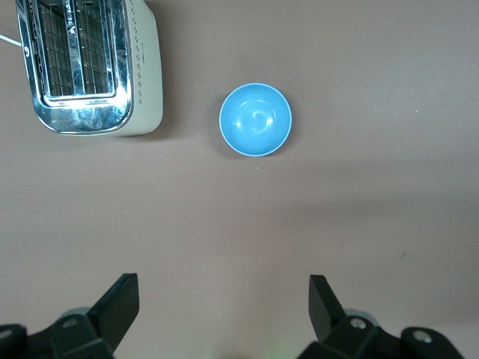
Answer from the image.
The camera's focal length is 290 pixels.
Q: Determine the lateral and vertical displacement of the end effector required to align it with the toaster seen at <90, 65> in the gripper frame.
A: The gripper should go 216 millimeters left and 213 millimeters up.
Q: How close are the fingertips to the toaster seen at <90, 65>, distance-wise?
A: About 416 millimeters from the toaster seen at <90, 65>.
